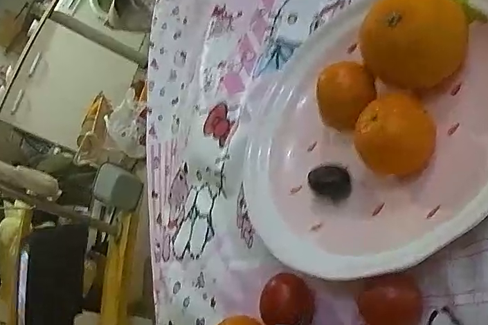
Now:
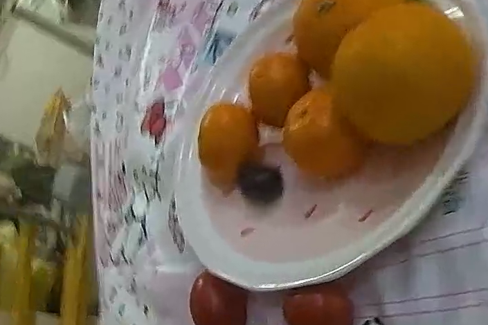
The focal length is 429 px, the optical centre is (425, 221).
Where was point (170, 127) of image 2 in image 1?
[235, 129]
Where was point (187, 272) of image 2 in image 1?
[257, 266]
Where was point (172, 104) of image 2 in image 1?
[235, 108]
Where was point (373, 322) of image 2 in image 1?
[441, 311]
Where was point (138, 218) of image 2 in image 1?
[203, 215]
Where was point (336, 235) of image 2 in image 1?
[407, 231]
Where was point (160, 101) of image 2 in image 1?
[221, 104]
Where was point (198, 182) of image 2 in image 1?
[267, 181]
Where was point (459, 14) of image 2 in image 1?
out of view
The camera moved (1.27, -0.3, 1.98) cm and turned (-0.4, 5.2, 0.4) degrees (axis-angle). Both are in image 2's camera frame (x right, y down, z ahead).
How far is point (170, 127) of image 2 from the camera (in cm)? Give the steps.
Match in image 1: (235, 129)
Lens distortion: too large to triangulate
Depth ~ 27.4 cm
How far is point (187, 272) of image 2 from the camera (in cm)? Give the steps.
Match in image 1: (257, 266)
Lens distortion: too large to triangulate
Depth ~ 23.6 cm
